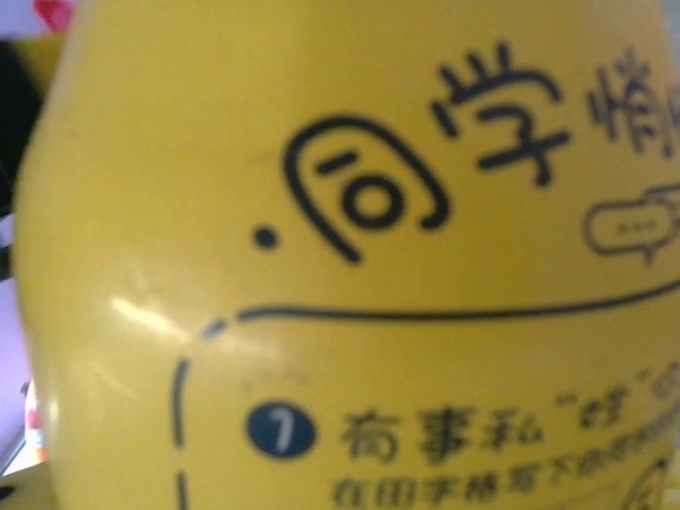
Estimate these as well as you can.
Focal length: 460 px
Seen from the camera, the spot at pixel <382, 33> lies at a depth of 2.0 inches.
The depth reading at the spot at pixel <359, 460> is 2.0 inches.
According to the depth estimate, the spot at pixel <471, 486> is 2.0 inches from the camera.
